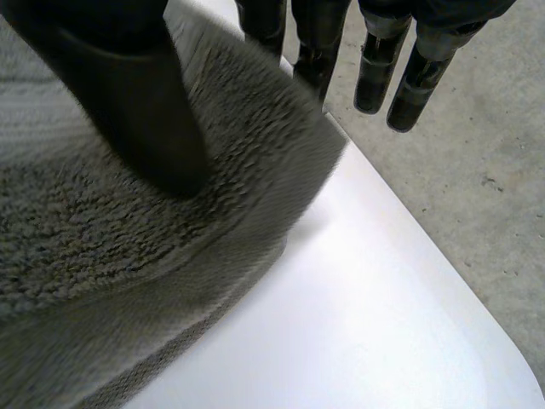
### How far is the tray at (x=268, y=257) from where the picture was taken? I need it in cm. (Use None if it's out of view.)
None

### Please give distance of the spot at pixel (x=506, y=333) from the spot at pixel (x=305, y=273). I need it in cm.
37.1 cm

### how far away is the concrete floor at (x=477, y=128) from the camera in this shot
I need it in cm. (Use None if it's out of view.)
43.8 cm

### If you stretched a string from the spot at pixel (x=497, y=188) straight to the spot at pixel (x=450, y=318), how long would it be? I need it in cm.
18.5 cm

